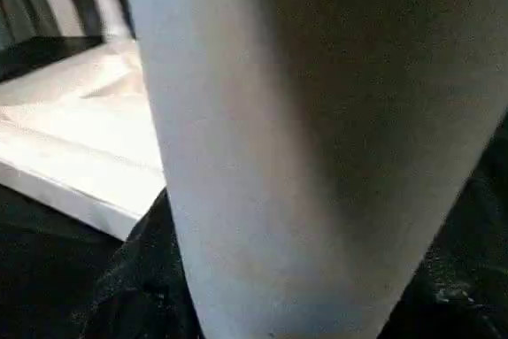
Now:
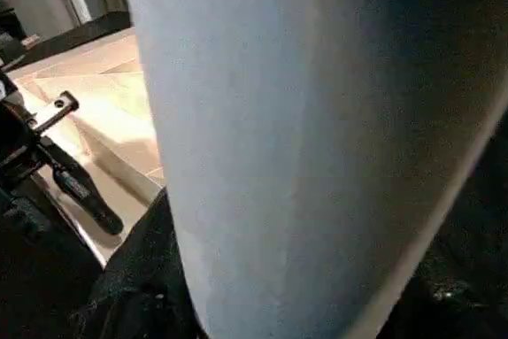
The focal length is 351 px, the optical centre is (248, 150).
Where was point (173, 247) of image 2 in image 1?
on the gripper
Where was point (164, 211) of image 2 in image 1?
on the gripper
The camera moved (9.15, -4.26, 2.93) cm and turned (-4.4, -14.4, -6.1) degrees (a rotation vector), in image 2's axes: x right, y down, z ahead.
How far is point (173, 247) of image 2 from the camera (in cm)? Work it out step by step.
Same point in image 1: it moves with the camera, so can't triangulate
Depth by eye ≈ 8.1 cm
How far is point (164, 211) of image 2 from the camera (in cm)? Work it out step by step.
Same point in image 1: it moves with the camera, so can't triangulate
Depth by eye ≈ 9.0 cm
